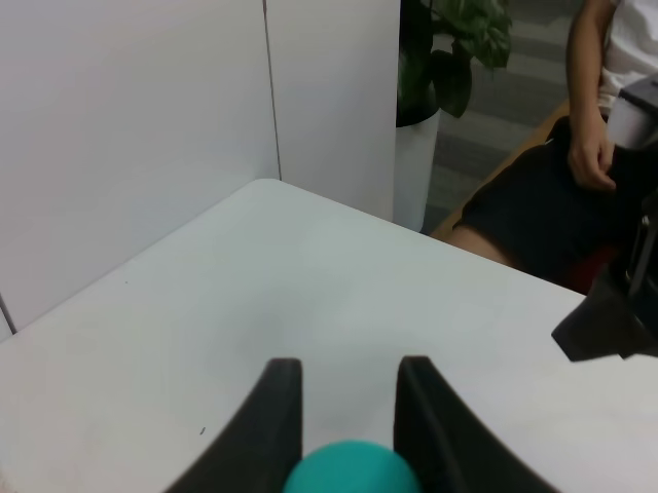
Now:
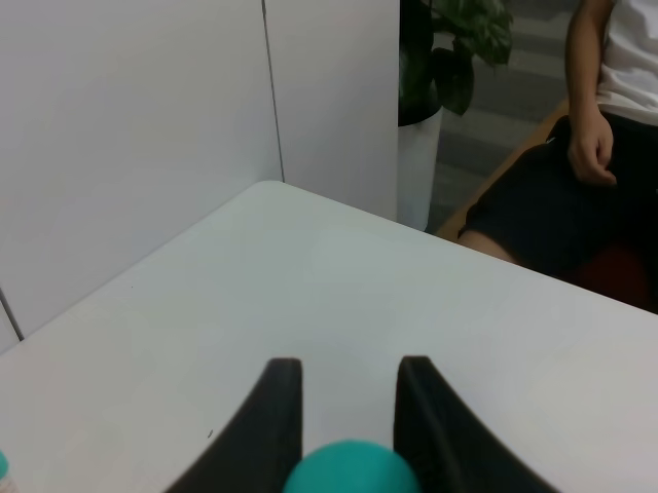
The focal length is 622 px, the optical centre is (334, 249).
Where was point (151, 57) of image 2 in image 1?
[151, 52]
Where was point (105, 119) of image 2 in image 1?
[104, 114]
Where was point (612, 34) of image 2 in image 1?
[613, 37]
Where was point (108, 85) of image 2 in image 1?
[108, 80]
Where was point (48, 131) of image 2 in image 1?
[47, 125]
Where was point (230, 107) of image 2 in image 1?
[229, 104]
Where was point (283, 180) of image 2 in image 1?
[280, 178]
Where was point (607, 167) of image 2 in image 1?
[607, 173]
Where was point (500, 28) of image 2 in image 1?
[499, 31]
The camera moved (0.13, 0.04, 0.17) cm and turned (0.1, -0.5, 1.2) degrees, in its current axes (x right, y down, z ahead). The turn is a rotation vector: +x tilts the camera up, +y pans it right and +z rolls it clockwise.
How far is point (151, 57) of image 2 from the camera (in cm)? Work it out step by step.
Match in image 1: (151, 52)
Lens distortion: small
Corrected for the turn = (151, 52) rotated by (-0.1, 0.5, -1.2) degrees = (153, 58)
Shift in x = 153 - 151 = 2 px, too small to triangulate
Depth by eye ≈ 58.1 cm
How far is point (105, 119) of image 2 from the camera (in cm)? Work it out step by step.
Match in image 1: (104, 114)
Lens distortion: small
Corrected for the turn = (104, 114) rotated by (-0.1, 0.5, -1.2) degrees = (107, 120)
Shift in x = 107 - 105 = 2 px, too small to triangulate
Depth by eye ≈ 56.1 cm
